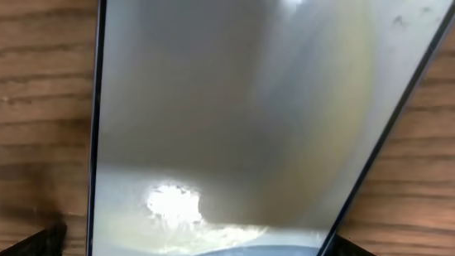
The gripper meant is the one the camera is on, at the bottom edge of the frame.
* **tool-frame move to the phone:** Right by 0.018 meters, then up by 0.055 meters, then forward by 0.001 meters
